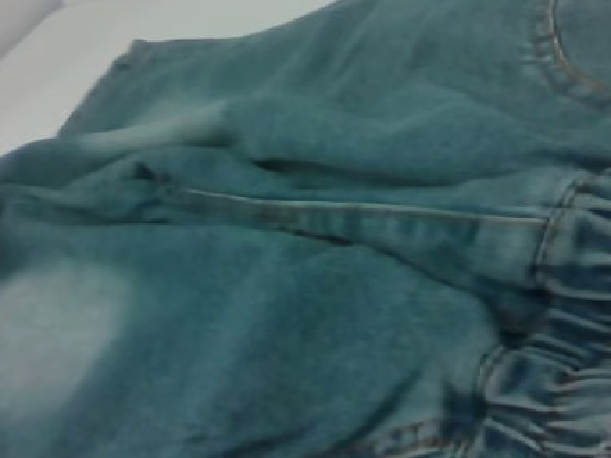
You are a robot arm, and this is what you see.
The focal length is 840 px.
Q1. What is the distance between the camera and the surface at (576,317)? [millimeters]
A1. 239

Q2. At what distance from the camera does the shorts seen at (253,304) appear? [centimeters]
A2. 32.5

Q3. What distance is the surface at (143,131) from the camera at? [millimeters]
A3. 479

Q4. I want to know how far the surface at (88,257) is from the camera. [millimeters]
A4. 434

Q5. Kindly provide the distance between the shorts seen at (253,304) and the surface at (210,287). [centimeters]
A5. 3.4

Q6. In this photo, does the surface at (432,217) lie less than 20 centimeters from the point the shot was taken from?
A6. No.

